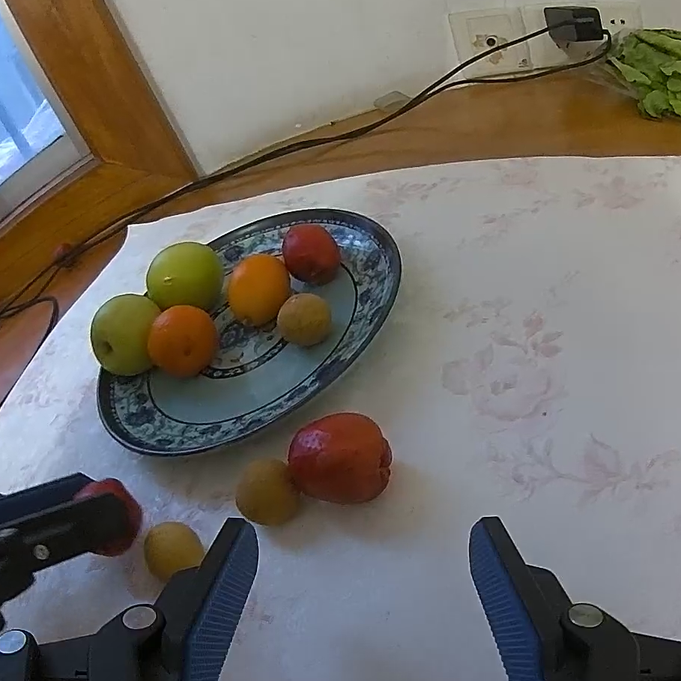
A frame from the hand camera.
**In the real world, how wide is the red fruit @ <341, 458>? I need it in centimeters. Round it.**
Around 3 cm, I'd say.

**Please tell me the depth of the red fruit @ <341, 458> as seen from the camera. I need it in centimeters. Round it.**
I'd estimate 14 cm.

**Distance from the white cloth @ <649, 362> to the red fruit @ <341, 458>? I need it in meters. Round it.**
Straight line: 0.12 m.

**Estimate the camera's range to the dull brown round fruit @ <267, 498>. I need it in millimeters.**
About 154 mm from the camera.

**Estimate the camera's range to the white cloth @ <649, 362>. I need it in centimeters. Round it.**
Depth: 16 cm.

